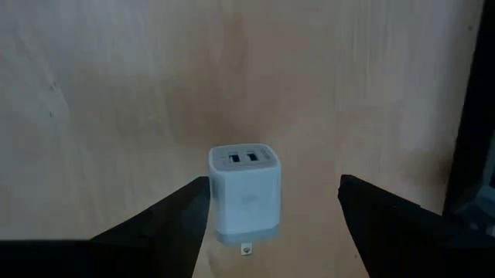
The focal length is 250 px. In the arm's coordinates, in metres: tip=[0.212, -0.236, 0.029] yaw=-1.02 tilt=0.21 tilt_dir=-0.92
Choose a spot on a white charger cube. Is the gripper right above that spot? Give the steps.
White charger cube: at (246, 194)
Spot straight below the gripper: (273, 181)
Gap right in the picture ≈ -0.013 m
Gap up in the picture ≈ -0.005 m
Picture right, in the arm's axes = (cos(yaw), sin(yaw)) = (cos(-1.02), sin(-1.02)) = (0.523, -0.852)
Picture up, in the arm's axes = (-sin(yaw), cos(yaw)) = (0.852, 0.523)
Move = gap right · picture right + gap up · picture up = -0.013 · (0.523, -0.852) + (-0.005) · (0.852, 0.523) = (-0.011, 0.008) m
Goal = tip + move = (0.212, -0.236) + (-0.011, 0.008) = (0.201, -0.228) m
Length of the move = √((-0.011)² + 0.008²) = 0.014 m
Lined up (within 0.02 m)? 0.014 < 0.02, so yes
